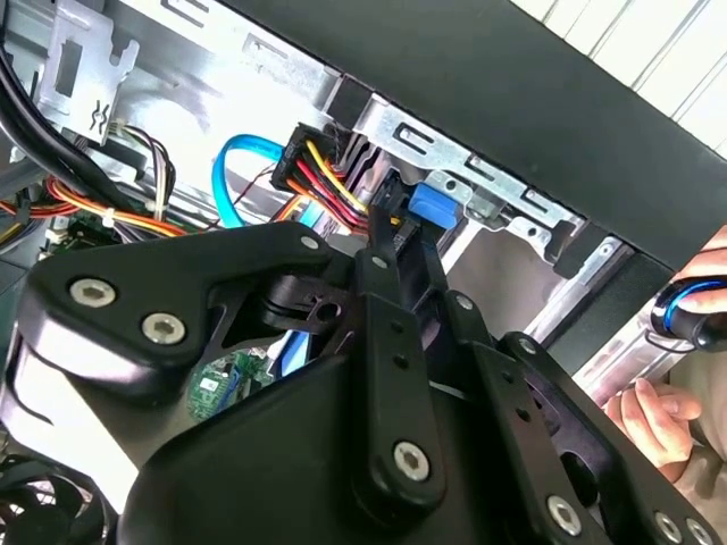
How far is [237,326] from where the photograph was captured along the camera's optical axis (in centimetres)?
10.7

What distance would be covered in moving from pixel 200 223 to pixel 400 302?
0.828 feet

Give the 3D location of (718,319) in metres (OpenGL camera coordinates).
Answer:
(0.264, -0.037, -0.330)

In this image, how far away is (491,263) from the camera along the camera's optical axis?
252mm

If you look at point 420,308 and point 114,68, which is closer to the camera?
point 420,308

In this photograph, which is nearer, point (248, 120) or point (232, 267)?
point (232, 267)

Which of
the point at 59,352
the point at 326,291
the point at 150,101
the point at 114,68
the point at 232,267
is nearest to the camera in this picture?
the point at 59,352

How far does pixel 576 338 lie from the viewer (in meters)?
0.165

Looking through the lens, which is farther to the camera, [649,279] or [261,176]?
[261,176]

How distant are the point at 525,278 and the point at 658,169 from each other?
0.080 metres

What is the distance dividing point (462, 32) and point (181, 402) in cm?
10.7

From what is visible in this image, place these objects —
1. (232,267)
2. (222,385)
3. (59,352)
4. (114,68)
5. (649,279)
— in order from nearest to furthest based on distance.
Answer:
(59,352), (232,267), (649,279), (114,68), (222,385)

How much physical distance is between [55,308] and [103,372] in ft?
0.038

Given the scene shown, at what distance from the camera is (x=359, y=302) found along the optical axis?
100 mm

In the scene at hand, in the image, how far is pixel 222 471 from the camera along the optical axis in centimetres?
5.9

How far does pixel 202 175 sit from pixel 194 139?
0.025 meters

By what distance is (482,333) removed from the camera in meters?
0.112

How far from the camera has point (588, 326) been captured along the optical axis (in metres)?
0.163

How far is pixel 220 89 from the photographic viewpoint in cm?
27.7

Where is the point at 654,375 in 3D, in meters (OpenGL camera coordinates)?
(0.274, -0.099, -0.417)

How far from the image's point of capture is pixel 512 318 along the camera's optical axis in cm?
19.1

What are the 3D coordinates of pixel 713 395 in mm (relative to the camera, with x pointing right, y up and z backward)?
(331, -119, -418)

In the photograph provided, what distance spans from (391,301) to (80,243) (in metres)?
0.272
